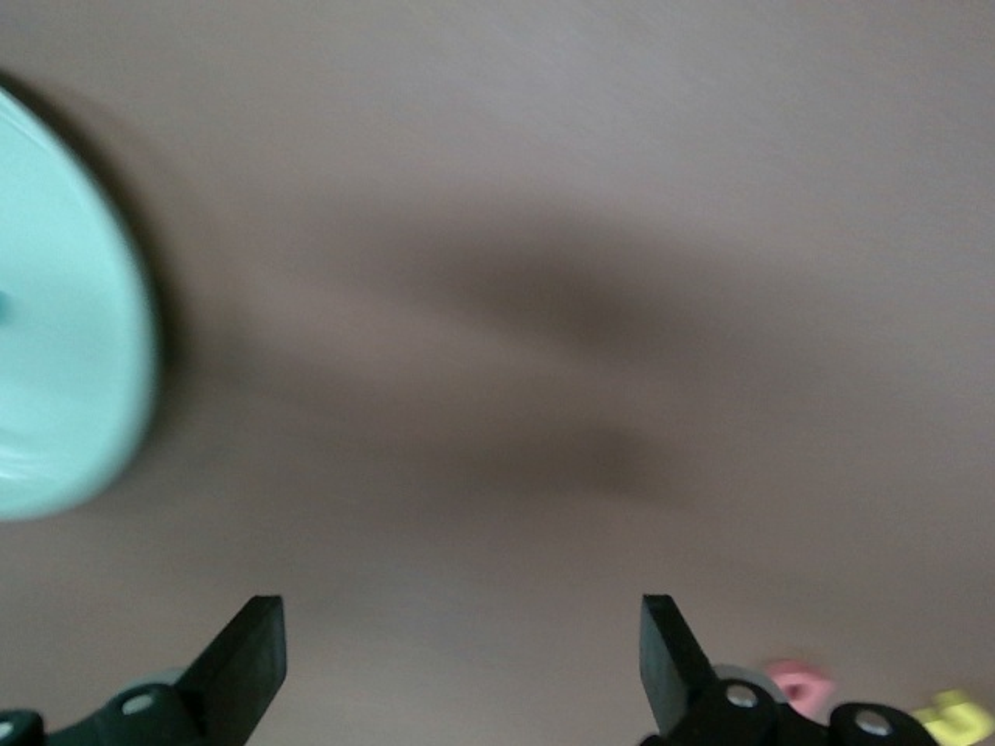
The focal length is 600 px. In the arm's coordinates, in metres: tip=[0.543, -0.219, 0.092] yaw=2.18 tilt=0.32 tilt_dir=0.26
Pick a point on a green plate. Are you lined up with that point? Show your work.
Green plate: at (78, 314)
Spot straight below the gripper: (503, 436)
Gap right in the picture ~ -0.178 m
Gap up in the picture ~ 0.054 m
Picture right, in the arm's axes = (cos(yaw), sin(yaw)) = (cos(2.18), sin(2.18)) = (-0.572, 0.820)
Picture up, in the arm's axes = (-sin(yaw), cos(yaw)) = (-0.820, -0.572)
Move = gap right * picture right + gap up * picture up = -0.178 * (-0.572, 0.820) + 0.054 * (-0.820, -0.572) = (0.058, -0.177) m
Target = tip + move = (0.543, -0.219) + (0.058, -0.177) = (0.601, -0.396) m
Length of the move = sqrt(0.058**2 + (-0.177)**2) = 0.186 m
Lined up (within 0.02 m)? 0.186 >= 0.02, so no
